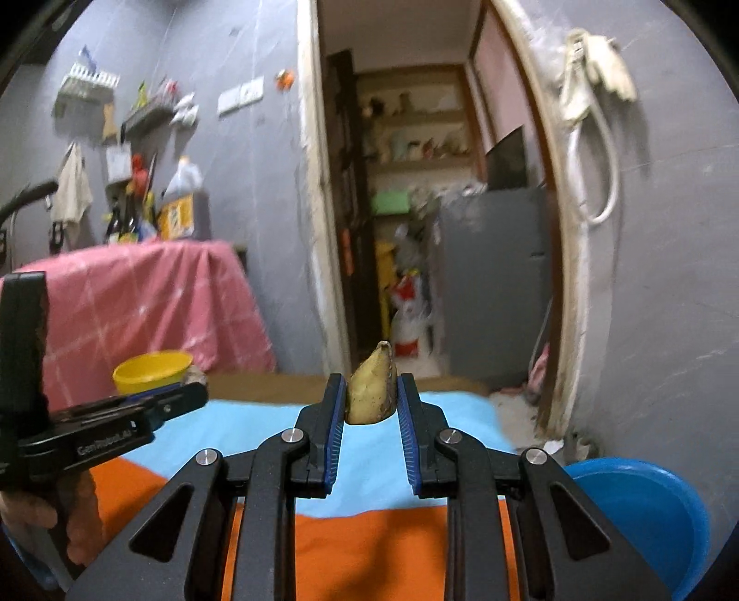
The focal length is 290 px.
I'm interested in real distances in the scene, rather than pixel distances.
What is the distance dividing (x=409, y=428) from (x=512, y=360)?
3.888 feet

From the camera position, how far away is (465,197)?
0.96 metres

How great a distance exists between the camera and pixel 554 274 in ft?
2.44

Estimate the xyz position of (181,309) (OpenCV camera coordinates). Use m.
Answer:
(-0.372, 0.003, 0.484)

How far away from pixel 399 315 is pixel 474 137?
1.35 meters

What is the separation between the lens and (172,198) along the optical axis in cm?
54.1

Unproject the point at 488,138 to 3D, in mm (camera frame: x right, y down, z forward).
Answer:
(828, -1148, 1547)

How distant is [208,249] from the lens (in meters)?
0.57

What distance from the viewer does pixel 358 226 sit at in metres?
1.50

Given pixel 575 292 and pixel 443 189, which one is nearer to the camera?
pixel 575 292

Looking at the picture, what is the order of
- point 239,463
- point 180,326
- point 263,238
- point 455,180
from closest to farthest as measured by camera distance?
point 239,463, point 180,326, point 263,238, point 455,180

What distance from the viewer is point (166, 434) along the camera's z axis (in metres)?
0.26

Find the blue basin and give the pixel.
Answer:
(647,504)

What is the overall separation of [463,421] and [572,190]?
72.5cm

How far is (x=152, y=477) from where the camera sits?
0.601 ft

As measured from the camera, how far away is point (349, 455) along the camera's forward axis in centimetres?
23.4

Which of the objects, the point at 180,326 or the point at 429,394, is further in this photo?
the point at 180,326

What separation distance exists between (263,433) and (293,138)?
0.73 meters
